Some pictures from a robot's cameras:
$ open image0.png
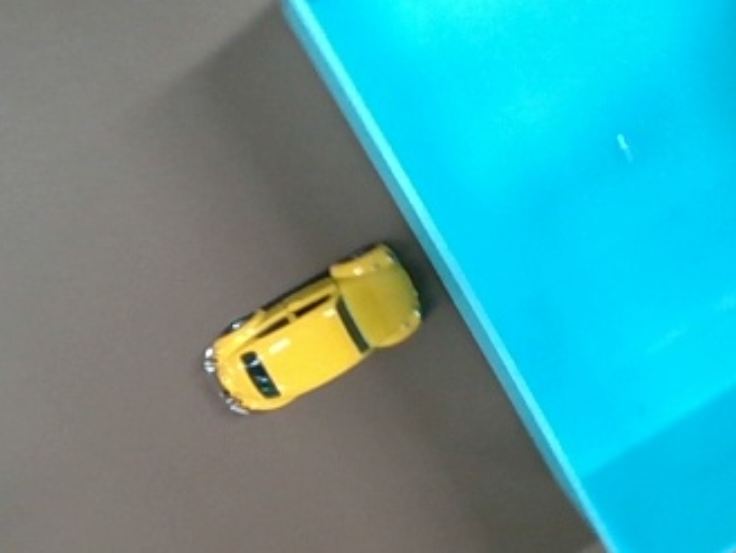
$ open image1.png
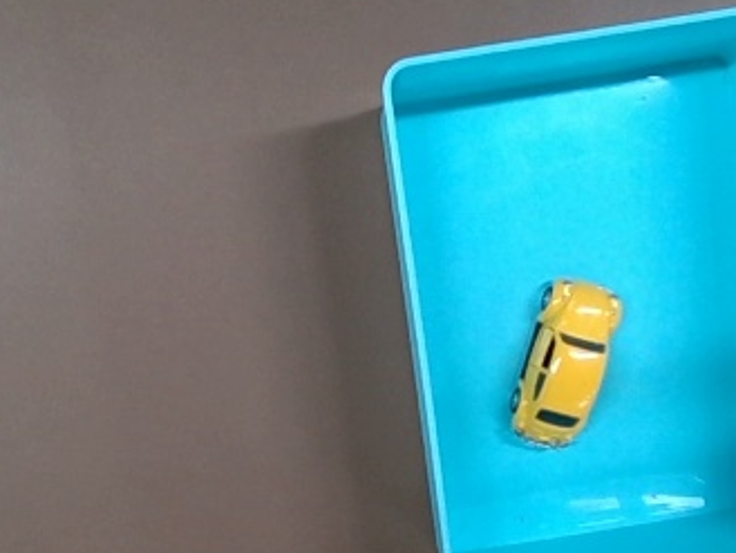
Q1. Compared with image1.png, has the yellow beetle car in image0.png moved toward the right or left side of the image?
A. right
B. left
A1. B

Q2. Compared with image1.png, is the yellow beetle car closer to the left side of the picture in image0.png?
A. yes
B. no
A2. A

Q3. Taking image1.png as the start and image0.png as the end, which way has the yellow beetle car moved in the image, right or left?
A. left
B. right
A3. A

